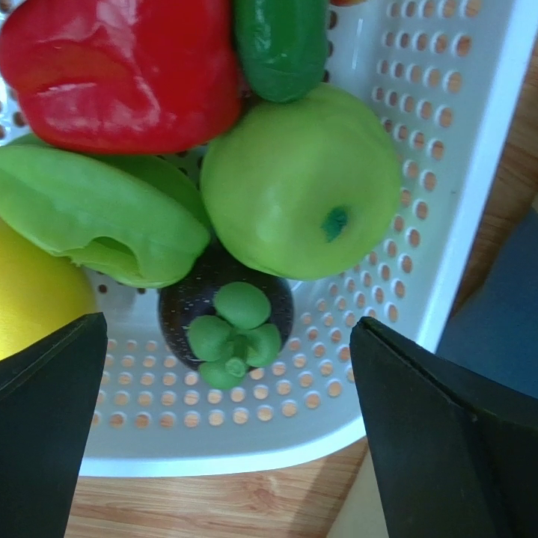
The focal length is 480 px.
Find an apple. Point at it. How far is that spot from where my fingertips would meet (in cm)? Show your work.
Where the fingertips would meet: pixel (224, 323), depth ≈ 14.9 cm
Apple: pixel (305, 180), depth ≈ 16.6 cm
Forward = object depth - fingertip depth = 16.6 - 14.9 = 1.7 cm
Right of the fingertips ≈ 2.8 cm
Down from the fingertips ≈ -4.7 cm
Total distance = √(forward² + right² + down²) = √(1.7² + 2.8² + (-4.7)²) = 5.7 cm
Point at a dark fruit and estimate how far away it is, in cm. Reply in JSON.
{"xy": [227, 313], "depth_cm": 20.5}
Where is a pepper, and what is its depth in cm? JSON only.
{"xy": [119, 68], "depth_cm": 15.7}
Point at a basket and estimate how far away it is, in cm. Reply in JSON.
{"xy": [474, 169], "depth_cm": 15.8}
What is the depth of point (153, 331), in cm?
27.1
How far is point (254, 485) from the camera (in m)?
0.352
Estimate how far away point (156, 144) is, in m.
0.174
